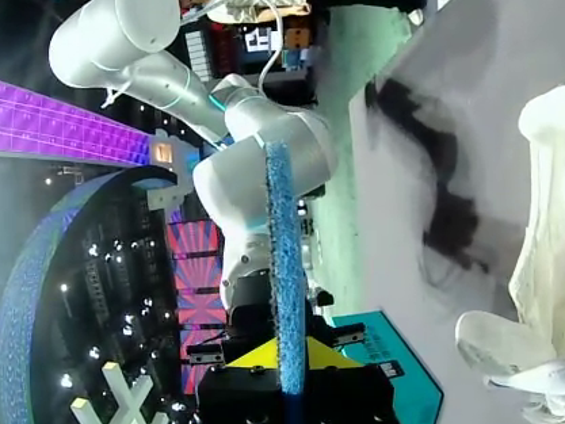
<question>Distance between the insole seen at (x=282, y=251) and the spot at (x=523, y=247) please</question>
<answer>That's roughly 0.16 meters.</answer>
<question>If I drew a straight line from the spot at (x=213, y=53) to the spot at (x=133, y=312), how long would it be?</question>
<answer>Straight line: 5.76 meters.</answer>
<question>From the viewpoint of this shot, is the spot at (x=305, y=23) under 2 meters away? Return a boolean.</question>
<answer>False</answer>
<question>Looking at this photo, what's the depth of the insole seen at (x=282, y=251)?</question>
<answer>0.08 meters from the camera.</answer>
